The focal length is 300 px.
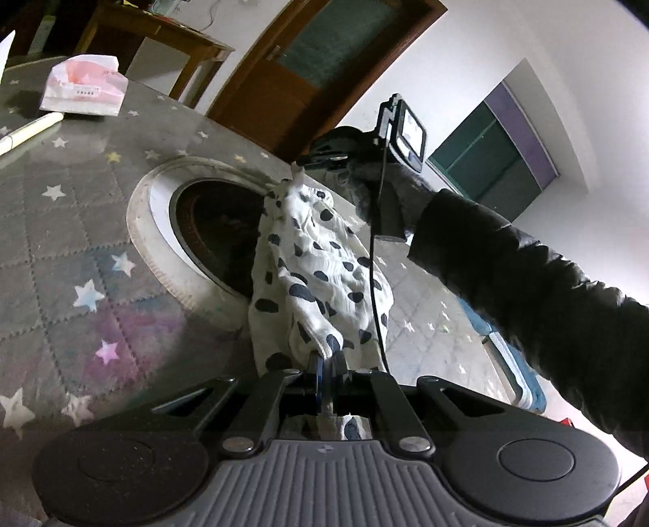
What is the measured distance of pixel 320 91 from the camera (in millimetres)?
2028

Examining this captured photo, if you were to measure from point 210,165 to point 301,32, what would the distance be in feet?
7.102

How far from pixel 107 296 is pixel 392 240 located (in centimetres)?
30.4

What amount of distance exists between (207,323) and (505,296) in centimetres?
27.8

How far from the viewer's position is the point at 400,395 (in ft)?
0.275

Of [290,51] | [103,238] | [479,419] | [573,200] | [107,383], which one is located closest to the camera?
[479,419]

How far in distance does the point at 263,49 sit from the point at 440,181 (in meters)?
2.091

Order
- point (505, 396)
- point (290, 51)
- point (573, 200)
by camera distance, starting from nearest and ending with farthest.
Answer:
point (505, 396) < point (290, 51) < point (573, 200)

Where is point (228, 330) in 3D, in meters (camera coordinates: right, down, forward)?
(-0.077, 0.035, 0.228)

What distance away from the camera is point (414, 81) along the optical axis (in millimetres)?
1816

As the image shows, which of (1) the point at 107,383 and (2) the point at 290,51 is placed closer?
(1) the point at 107,383

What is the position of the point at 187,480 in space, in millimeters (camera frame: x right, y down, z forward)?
(-27, 37, 44)

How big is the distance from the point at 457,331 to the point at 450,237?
0.378m

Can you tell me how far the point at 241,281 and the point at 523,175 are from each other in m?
3.998

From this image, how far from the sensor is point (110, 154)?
25.9cm

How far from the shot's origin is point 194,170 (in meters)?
0.365

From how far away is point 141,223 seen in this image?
0.776ft

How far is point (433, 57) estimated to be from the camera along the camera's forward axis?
1682 millimetres

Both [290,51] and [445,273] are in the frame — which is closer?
[445,273]

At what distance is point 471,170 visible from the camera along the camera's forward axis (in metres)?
2.998

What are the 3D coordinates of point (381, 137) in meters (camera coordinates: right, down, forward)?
(0.062, -0.166, 0.306)

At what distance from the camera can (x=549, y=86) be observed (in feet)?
5.607

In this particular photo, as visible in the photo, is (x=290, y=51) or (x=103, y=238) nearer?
(x=103, y=238)
